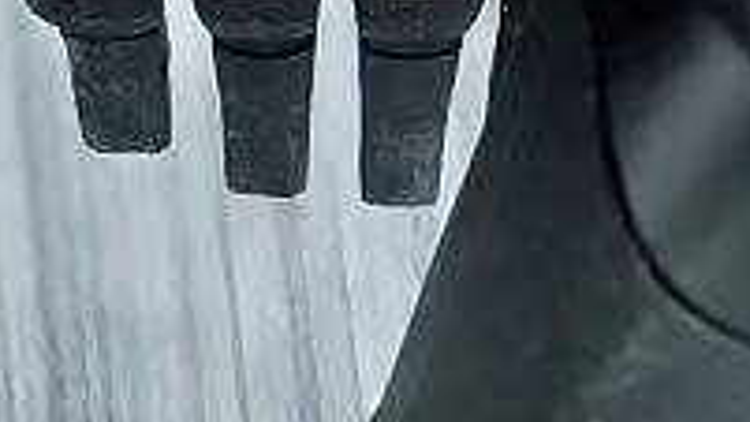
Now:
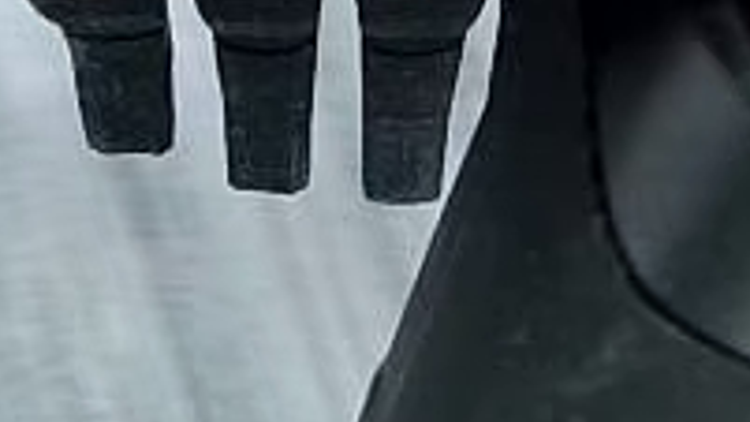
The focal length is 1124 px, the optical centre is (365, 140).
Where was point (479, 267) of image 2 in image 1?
on the gripper
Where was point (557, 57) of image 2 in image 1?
on the gripper
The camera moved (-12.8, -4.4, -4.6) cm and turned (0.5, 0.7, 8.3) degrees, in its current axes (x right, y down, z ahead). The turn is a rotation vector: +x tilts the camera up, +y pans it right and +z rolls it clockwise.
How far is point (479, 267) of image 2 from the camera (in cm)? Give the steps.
In image 1: it moves with the camera, so can't triangulate
Depth by eye ≈ 7.2 cm
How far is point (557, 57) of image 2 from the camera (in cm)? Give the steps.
In image 1: it moves with the camera, so can't triangulate
Depth by eye ≈ 6.3 cm
